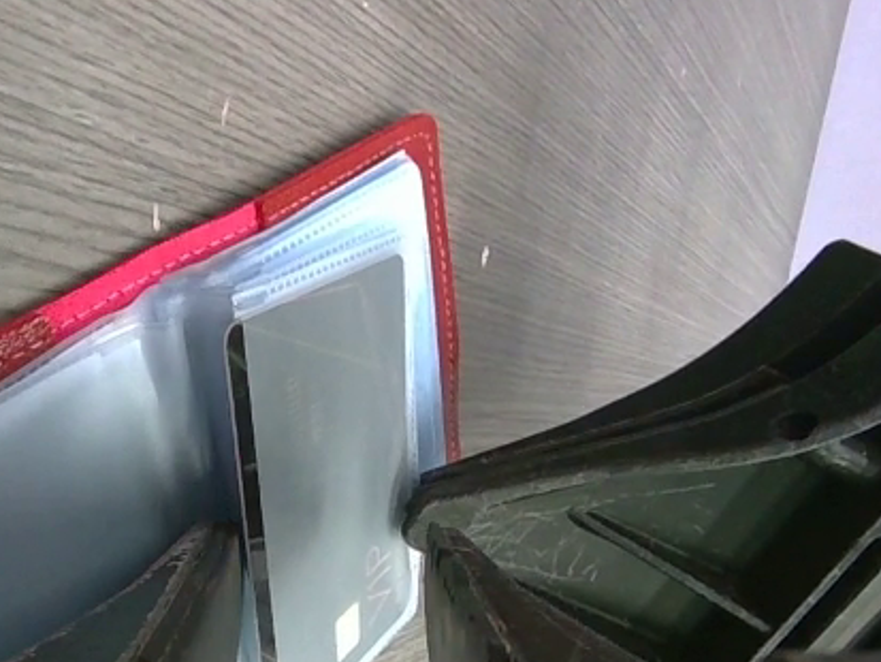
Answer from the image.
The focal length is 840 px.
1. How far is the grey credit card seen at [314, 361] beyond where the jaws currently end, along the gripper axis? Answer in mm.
24 mm
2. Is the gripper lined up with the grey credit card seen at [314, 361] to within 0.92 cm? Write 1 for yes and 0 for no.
0
